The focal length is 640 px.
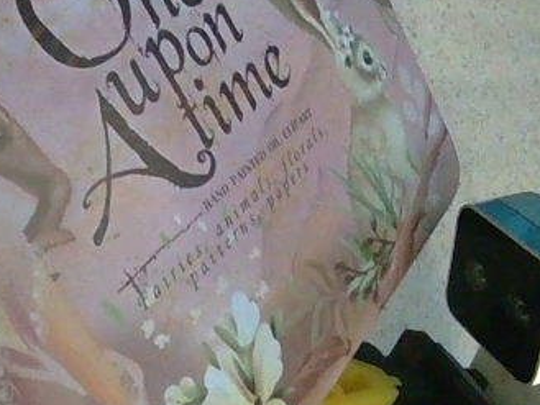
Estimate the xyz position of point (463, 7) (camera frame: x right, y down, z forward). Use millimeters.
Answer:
(128, -131, 448)

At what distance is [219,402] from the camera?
0.430 feet

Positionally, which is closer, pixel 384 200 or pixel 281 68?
pixel 281 68

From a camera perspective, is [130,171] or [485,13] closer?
[130,171]

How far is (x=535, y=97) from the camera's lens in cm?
51.9

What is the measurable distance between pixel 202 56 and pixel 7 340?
0.245 feet

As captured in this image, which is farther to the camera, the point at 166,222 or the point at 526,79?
the point at 526,79

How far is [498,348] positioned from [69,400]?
132 mm

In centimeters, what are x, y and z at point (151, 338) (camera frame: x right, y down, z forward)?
(-2.3, 2.6, 12.1)

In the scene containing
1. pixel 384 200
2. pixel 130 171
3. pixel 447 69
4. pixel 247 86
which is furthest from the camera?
pixel 447 69

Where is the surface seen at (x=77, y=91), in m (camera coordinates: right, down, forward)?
(-0.036, -0.021, 0.117)

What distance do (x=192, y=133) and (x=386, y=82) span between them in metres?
0.080

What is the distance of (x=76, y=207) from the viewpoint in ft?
0.372

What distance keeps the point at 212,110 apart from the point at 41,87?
41mm

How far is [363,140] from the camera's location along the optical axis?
0.598ft

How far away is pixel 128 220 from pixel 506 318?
118mm

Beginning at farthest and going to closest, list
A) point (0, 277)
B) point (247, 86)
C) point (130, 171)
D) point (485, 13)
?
point (485, 13) > point (247, 86) > point (130, 171) > point (0, 277)

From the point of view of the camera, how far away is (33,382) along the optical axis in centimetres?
10.3

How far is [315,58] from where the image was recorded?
17.1cm

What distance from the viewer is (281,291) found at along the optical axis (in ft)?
0.490

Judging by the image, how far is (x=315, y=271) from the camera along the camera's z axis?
15.9cm

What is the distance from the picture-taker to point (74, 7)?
119 millimetres

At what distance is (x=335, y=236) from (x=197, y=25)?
0.063m
